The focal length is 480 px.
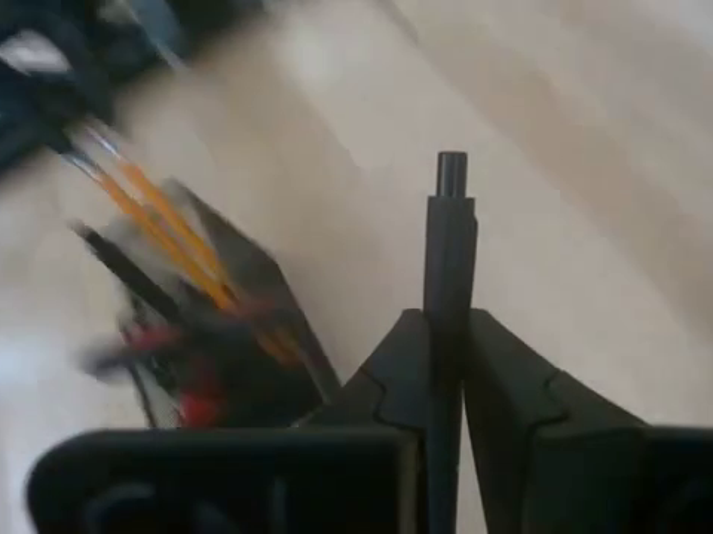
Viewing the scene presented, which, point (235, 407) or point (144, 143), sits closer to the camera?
point (235, 407)

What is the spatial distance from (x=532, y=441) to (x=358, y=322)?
259mm

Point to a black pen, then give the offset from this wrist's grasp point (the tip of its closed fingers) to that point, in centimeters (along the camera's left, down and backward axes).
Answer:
[449, 245], offset (-0.2, -2.3, 0.2)

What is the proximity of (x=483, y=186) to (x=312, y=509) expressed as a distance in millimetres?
319

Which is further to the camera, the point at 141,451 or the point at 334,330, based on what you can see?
the point at 334,330

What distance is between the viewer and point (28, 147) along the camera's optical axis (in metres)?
0.505

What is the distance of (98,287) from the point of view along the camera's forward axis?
1.351 feet

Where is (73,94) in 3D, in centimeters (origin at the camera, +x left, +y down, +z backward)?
(14.5, -8.9, -25.7)

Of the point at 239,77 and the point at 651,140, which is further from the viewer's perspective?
the point at 239,77

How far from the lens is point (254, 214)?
390 mm

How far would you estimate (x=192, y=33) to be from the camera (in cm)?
48.3

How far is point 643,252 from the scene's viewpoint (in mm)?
276

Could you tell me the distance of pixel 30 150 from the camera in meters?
0.506

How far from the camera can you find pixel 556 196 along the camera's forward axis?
1.015ft

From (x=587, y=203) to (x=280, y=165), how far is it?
239 mm

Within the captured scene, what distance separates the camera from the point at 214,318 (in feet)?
0.845

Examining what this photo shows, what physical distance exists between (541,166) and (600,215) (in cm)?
5.4

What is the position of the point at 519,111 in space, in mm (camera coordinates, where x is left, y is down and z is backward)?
(-120, -115, -346)
